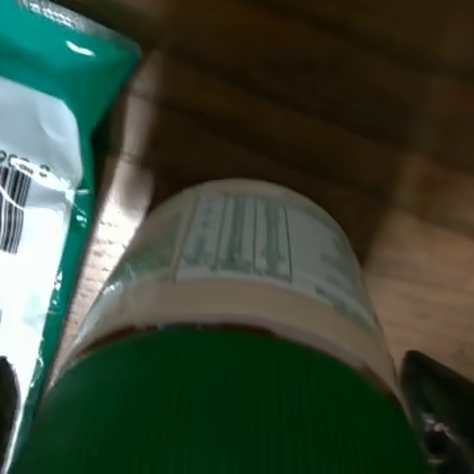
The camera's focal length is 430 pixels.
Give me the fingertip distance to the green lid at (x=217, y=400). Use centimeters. 4.1 cm.
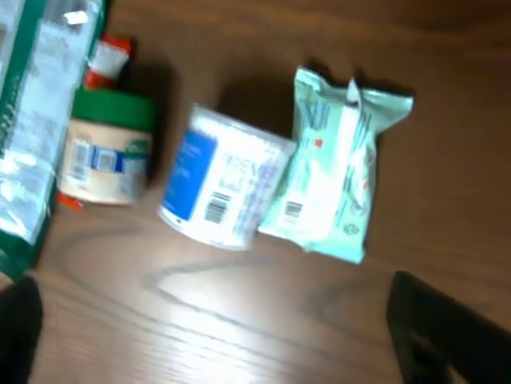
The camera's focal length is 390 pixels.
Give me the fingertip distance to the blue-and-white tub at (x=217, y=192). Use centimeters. 15.9 cm.
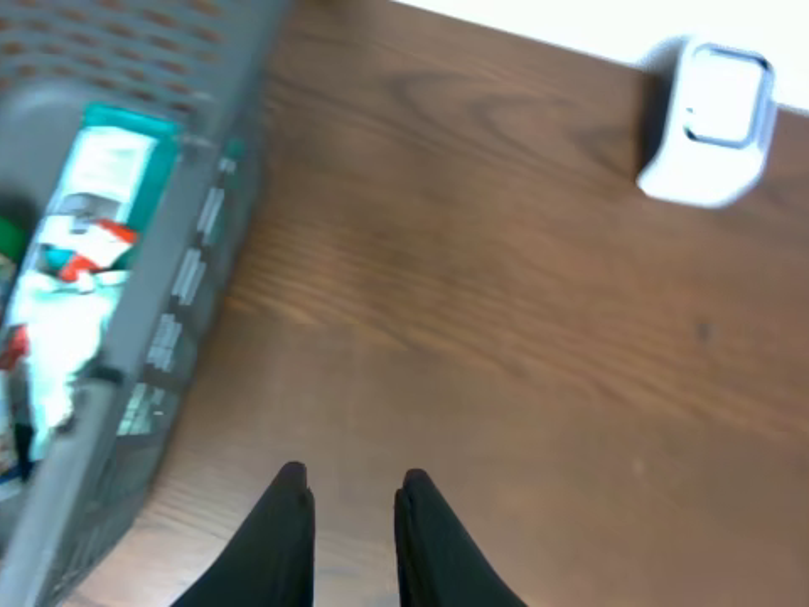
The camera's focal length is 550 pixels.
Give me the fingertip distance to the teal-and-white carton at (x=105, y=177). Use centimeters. 42.2 cm.
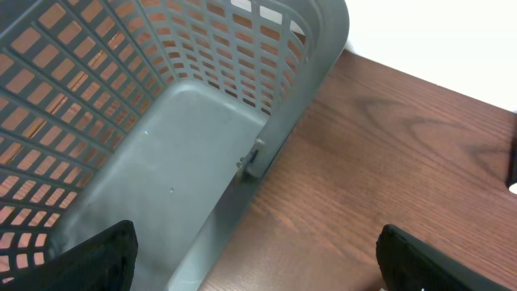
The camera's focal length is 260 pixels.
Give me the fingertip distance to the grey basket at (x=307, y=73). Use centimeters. 12.2 cm.
